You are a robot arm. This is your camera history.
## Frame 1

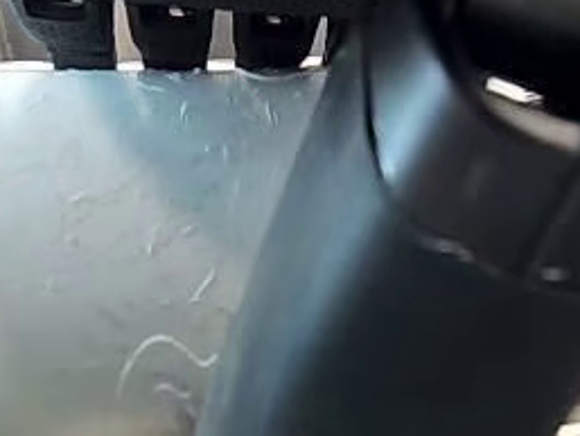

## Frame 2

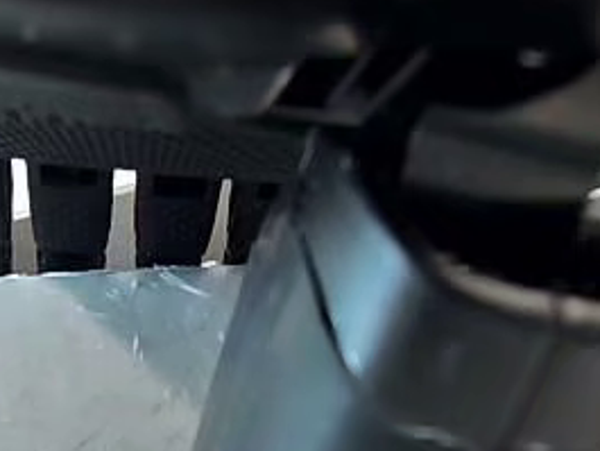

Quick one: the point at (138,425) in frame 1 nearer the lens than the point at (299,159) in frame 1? no
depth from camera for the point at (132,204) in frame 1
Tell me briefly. Somewhere near 9.8 centimeters.
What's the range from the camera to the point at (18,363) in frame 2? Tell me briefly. Around 9.4 centimeters.
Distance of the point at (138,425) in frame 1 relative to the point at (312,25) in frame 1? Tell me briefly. Looks like 6.4 centimeters.
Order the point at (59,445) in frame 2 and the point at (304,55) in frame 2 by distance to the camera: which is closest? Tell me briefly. Closer: the point at (304,55) in frame 2
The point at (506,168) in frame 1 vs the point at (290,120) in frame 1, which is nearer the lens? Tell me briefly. The point at (506,168) in frame 1, it seems.
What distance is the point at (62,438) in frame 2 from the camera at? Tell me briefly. About 9.1 centimeters.
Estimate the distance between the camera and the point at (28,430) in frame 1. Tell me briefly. 10.1 centimeters, roughly.
